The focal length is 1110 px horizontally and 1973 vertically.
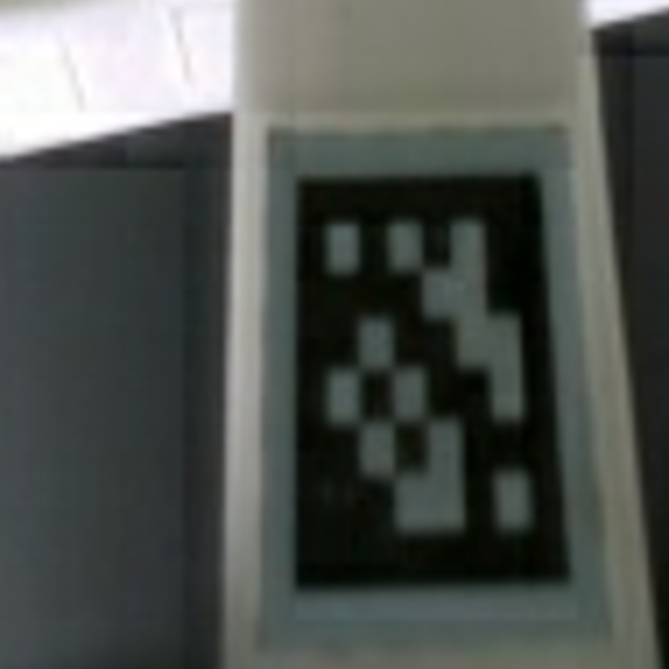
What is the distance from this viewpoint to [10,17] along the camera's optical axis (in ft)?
0.619

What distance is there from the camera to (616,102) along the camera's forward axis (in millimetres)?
252

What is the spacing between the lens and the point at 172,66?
0.195m

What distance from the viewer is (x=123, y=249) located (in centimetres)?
27.3

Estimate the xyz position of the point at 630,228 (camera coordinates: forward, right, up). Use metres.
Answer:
(0.276, 0.074, 0.015)

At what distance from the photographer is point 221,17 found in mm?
190

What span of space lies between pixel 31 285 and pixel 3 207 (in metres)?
0.018

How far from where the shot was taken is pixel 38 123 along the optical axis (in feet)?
0.654

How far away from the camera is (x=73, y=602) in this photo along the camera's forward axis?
363 millimetres

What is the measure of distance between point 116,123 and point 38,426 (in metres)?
0.123

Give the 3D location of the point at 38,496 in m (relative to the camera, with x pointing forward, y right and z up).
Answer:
(0.329, -0.086, -0.026)

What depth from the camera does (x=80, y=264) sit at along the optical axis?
0.903ft

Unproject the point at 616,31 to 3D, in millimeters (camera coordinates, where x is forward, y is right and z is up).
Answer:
(241, 62, 37)

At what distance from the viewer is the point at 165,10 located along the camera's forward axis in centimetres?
18.8

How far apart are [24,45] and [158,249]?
0.086m
